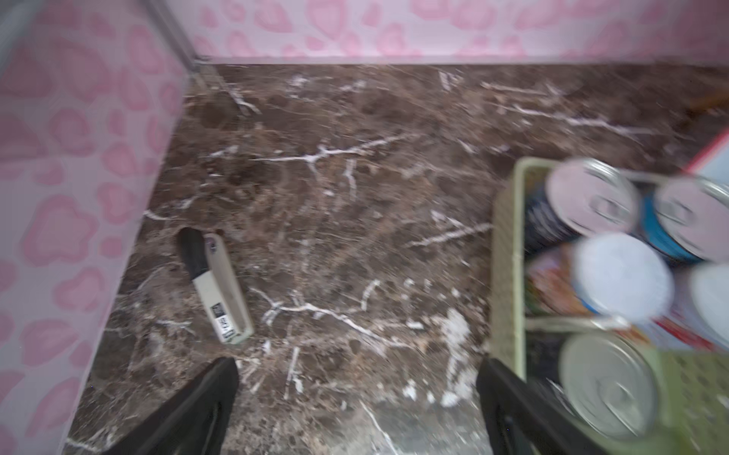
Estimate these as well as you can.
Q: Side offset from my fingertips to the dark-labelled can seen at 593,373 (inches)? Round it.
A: 8 inches right.
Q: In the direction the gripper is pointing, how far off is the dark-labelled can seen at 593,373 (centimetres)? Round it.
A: 7 centimetres.
